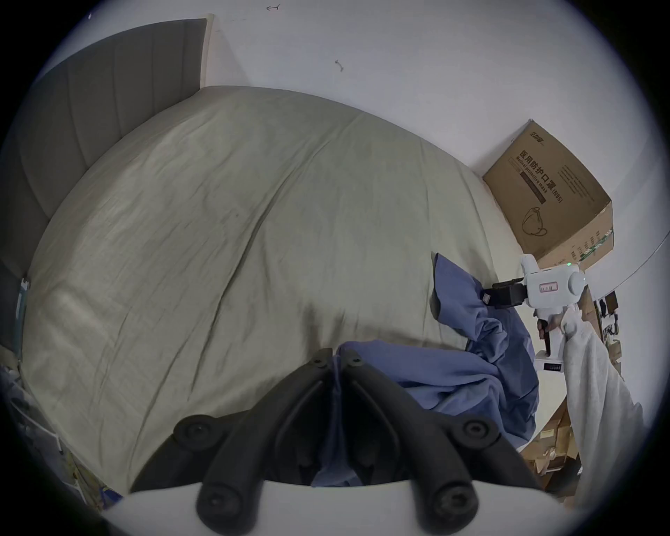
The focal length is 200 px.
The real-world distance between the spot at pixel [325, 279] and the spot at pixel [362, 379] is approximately 17 cm.
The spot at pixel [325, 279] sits 24 cm from the camera.
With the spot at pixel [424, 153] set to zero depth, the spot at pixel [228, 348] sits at -44 cm.
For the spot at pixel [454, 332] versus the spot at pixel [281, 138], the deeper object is the spot at pixel [281, 138].
